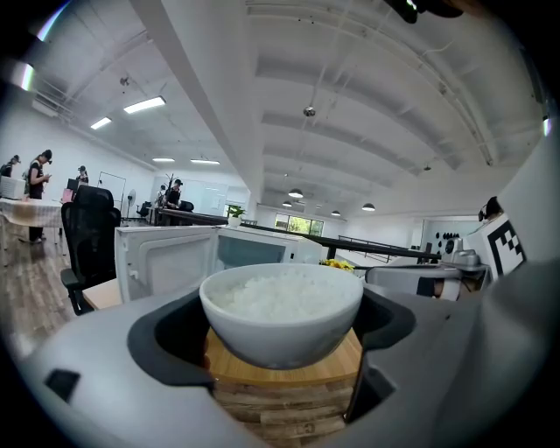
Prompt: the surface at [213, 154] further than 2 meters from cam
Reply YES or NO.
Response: YES

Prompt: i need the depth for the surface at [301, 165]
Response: I'd estimate 4.57 meters.

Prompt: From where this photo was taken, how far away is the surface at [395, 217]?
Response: Its depth is about 4.45 meters.

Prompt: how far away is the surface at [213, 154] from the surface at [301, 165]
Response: Estimated: 3.20 meters.

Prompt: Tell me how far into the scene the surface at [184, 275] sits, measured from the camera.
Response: Looks like 0.32 meters.

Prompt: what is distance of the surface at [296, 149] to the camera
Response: Roughly 3.86 meters.

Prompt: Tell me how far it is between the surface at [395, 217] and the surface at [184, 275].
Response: Straight line: 6.52 meters.

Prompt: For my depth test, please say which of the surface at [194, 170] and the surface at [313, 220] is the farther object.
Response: That's the surface at [313, 220].

